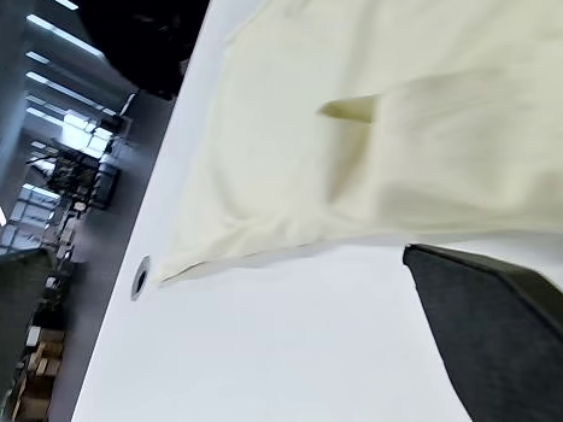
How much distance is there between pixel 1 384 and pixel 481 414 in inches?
3.80

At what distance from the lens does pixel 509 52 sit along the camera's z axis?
15.2cm

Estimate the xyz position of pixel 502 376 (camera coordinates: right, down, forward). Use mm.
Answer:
(38, 28, 63)

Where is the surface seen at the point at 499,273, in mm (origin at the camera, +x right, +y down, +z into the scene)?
(37, 11, 65)

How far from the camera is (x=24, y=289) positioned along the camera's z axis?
7.8cm

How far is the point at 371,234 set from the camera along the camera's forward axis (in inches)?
6.83

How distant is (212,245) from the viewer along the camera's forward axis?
35.6cm

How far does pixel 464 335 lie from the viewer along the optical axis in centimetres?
7.3

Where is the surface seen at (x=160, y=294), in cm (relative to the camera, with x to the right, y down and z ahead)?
(-15.3, 10.6, 44.4)

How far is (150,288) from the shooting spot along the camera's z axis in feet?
1.604

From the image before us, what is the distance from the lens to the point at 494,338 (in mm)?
64

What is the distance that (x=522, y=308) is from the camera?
5.9cm

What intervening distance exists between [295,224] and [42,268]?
0.525 ft

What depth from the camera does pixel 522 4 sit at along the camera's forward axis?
158 millimetres
